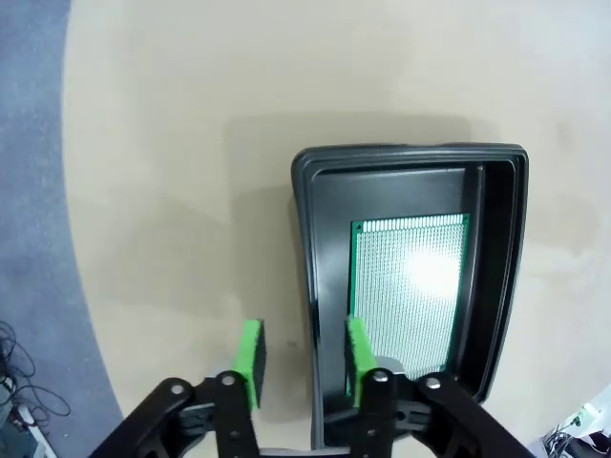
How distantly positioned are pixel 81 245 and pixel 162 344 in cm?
7.0

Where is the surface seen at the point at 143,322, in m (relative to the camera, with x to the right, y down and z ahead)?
(-0.088, 0.048, 0.168)

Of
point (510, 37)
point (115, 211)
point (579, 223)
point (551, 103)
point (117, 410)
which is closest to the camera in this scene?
point (115, 211)

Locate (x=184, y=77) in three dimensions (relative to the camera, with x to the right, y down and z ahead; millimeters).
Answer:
(-56, -72, 142)

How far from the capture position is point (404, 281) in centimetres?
20.1

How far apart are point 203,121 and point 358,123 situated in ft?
0.252

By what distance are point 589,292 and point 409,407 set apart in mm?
335

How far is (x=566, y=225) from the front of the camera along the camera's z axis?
238mm

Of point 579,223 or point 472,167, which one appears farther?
point 579,223

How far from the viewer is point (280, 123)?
0.159 meters

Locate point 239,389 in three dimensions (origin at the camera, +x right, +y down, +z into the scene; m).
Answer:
(-0.021, 0.050, 0.101)

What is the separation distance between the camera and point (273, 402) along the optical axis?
0.204m

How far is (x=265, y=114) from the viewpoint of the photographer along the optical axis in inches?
6.15

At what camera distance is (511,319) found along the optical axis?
245mm

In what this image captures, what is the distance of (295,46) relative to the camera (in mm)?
150

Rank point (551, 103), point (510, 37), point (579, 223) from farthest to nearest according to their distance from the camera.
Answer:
point (579, 223)
point (551, 103)
point (510, 37)

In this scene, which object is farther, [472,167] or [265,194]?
[472,167]

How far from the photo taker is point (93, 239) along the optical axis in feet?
0.490

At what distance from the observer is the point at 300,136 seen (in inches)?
6.44

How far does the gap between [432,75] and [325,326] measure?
0.157 m

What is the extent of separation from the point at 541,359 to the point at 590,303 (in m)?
0.093

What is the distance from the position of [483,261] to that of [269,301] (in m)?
0.139
